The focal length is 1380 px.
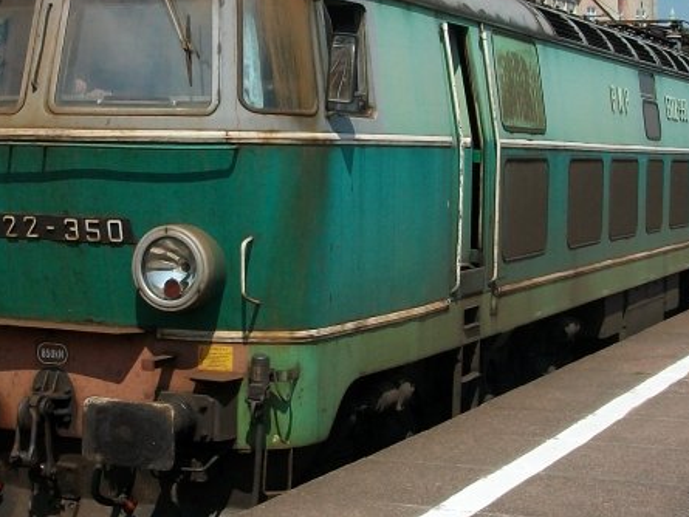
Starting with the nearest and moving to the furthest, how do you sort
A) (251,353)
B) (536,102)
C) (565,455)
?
(251,353)
(565,455)
(536,102)

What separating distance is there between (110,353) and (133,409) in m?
0.65

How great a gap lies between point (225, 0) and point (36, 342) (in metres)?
1.90

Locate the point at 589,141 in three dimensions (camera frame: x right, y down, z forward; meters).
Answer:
(1.89, -0.91, 10.76)

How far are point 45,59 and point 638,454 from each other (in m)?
3.87

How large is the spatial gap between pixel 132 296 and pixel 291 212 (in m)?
0.84

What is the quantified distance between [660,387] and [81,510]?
4.85 meters

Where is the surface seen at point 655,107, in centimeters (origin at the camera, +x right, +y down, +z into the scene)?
(295, -144, 1320)

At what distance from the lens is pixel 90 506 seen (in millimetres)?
6561

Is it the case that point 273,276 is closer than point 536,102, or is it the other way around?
point 273,276

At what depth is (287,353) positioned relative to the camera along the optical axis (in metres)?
6.47

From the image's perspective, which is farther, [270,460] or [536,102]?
[536,102]

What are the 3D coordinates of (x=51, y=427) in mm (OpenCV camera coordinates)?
(-1382, 800, 6494)

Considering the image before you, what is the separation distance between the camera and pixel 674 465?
7.53m

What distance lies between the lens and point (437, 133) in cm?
778

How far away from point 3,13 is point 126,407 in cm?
224

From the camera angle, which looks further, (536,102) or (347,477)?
(536,102)

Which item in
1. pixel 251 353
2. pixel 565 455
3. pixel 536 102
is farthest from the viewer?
pixel 536 102

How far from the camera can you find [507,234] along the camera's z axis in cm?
892

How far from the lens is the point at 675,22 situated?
16.9 m

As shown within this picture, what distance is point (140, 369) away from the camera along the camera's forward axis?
6456mm

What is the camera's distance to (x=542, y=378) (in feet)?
33.4

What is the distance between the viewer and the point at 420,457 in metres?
7.50
